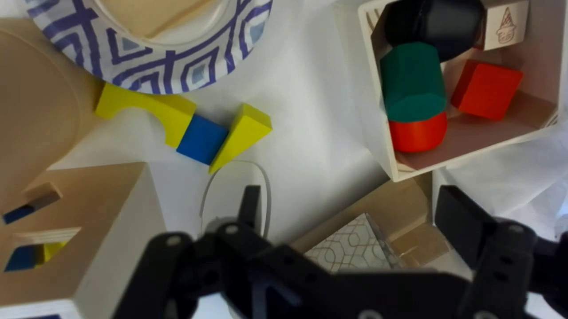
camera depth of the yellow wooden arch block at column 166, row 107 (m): 0.23
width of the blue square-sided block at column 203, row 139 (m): 0.03
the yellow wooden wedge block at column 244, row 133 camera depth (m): 0.25
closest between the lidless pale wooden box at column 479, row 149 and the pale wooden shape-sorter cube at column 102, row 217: pale wooden shape-sorter cube
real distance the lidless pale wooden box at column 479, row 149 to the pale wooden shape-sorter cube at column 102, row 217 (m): 0.27
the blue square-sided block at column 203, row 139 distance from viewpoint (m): 0.26
